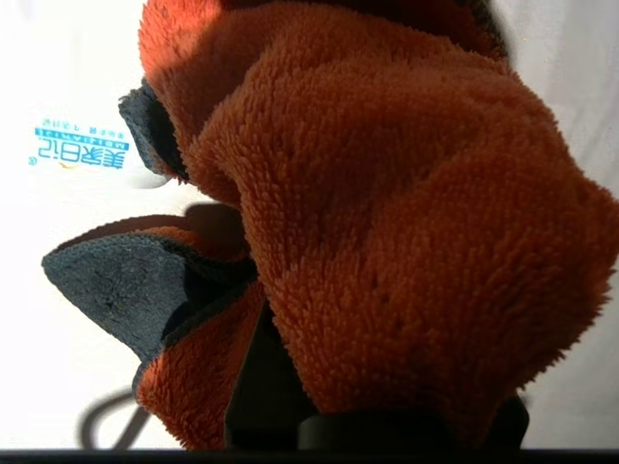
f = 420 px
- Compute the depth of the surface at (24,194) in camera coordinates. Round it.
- about 13 centimetres
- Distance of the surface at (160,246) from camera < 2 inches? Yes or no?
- no
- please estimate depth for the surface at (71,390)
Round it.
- about 17 centimetres
